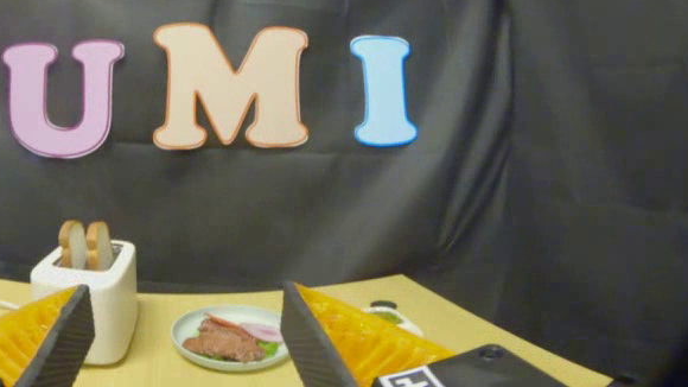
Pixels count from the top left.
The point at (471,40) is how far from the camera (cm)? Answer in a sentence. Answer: It's 94.3 centimeters away.
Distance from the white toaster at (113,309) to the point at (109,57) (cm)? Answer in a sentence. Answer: My estimate is 60.0 centimeters.
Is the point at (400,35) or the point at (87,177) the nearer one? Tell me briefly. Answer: the point at (87,177)
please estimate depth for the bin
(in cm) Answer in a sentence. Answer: I can't spot any bin.
